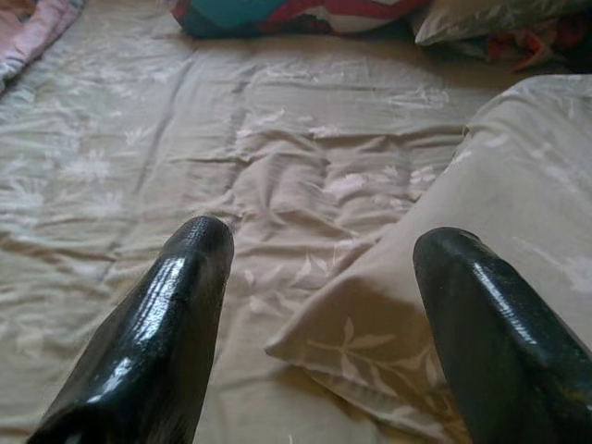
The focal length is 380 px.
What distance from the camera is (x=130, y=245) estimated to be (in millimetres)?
481

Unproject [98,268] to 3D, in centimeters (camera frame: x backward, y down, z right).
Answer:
(-45.4, 5.7, -24.3)

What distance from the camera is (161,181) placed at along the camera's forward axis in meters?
0.573

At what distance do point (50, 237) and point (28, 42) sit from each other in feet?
1.970

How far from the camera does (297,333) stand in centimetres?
36.2

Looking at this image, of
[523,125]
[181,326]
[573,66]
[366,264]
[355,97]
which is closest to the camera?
[181,326]

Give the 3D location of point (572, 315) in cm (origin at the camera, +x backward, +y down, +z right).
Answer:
(-29.3, 7.5, 22.1)

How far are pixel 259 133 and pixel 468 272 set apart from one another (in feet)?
2.047

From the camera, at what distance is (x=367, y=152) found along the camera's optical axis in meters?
0.645

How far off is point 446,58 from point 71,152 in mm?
831

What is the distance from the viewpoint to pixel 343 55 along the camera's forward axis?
882mm

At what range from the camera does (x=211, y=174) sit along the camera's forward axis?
1.930ft

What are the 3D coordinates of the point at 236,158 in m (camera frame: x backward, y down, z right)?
(-0.617, -0.106, -0.100)

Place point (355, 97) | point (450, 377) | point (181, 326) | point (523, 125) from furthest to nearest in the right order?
point (355, 97)
point (523, 125)
point (450, 377)
point (181, 326)

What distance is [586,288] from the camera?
12.18 inches

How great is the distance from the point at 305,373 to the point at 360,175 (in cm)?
34.1

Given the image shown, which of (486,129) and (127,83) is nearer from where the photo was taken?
(486,129)

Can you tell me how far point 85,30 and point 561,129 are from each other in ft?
3.559

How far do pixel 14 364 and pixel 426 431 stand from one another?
40.1 centimetres

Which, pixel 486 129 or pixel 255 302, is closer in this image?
pixel 255 302

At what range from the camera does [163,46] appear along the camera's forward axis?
0.908 m

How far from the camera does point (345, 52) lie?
896 mm

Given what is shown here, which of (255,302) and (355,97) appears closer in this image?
(255,302)
